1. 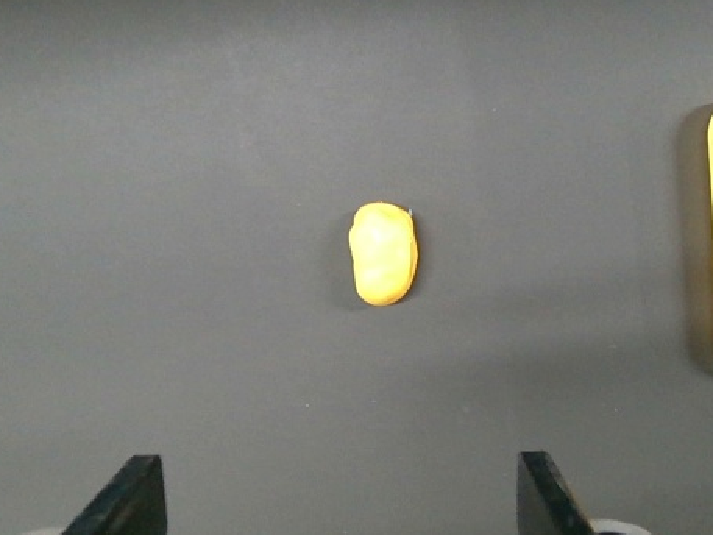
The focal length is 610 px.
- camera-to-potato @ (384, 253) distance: 0.53 metres
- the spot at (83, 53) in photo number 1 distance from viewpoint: 0.58 metres
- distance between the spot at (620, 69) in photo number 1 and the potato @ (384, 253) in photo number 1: 0.27 metres
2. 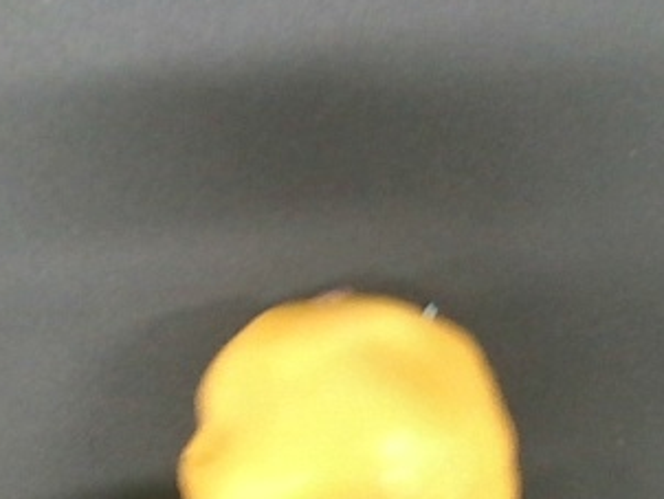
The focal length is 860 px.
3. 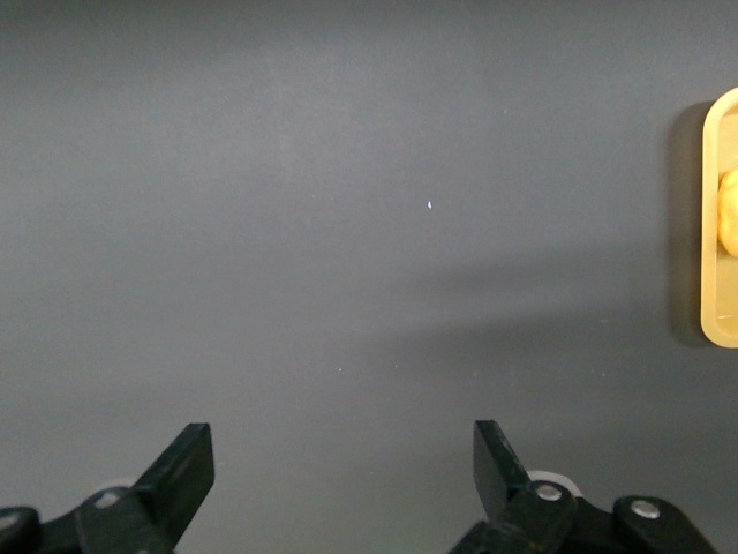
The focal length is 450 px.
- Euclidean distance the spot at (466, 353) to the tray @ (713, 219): 0.29 metres
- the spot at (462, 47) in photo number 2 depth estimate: 0.17 metres
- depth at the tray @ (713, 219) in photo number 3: 0.45 metres
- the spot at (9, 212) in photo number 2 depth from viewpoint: 0.16 metres
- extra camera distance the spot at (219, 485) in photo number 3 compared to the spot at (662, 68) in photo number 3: 0.14 metres
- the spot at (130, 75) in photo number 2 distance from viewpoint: 0.16 metres
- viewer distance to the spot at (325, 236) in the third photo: 0.50 metres
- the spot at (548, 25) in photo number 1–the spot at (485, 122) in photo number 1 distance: 0.10 metres
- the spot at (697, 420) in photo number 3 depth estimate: 0.52 metres
